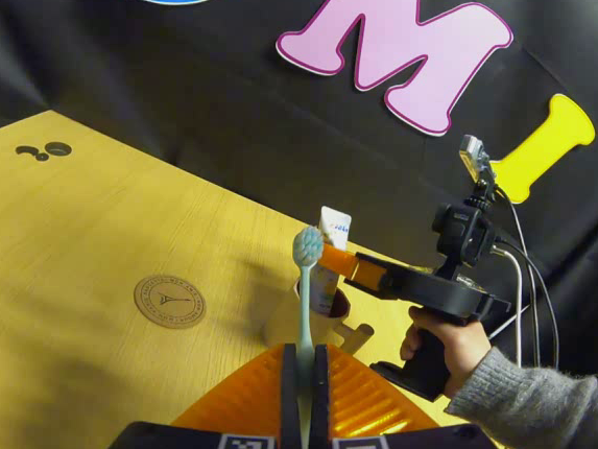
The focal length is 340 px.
For this image, determine the depth of pixel 517,48. No need to be exact. 46 cm
For this image, determine the depth of pixel 108,399. No need to be exact. 25 cm
For this image, determine the depth of pixel 180,398. No need to be exact. 29 cm
